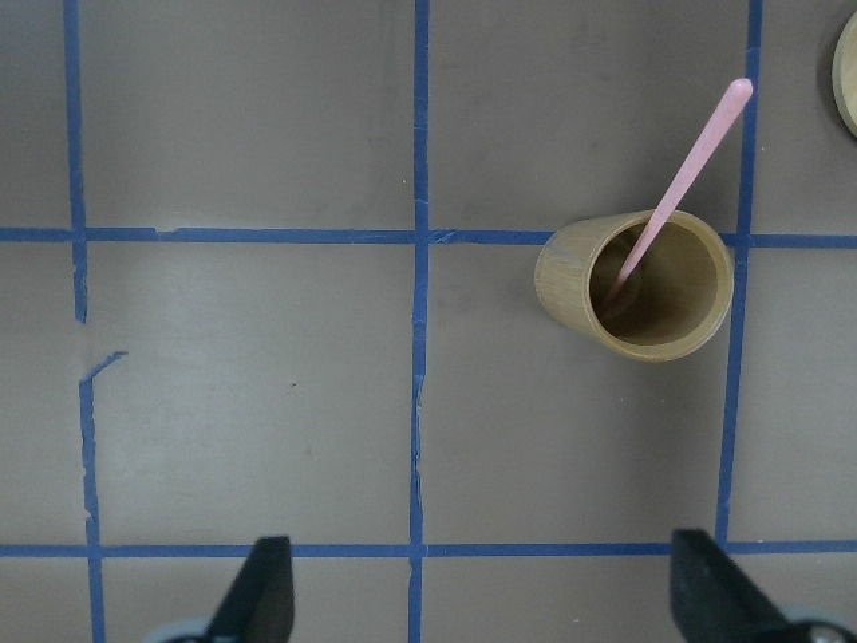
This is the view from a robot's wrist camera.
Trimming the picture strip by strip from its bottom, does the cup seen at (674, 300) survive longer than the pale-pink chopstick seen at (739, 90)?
no

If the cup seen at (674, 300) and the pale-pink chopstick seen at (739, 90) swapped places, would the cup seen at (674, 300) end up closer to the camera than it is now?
yes

